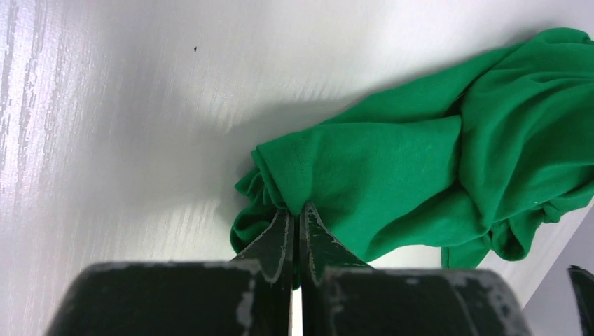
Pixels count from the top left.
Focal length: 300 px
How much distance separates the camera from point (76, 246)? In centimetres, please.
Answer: 12.1 cm.
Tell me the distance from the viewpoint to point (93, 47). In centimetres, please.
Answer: 9.8 cm.
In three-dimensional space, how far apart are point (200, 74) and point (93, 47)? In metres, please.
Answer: 0.035 m.
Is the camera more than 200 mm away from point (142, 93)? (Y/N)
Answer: N.
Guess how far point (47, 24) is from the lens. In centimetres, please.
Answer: 9.0 cm.
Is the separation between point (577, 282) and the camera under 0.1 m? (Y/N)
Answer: N.
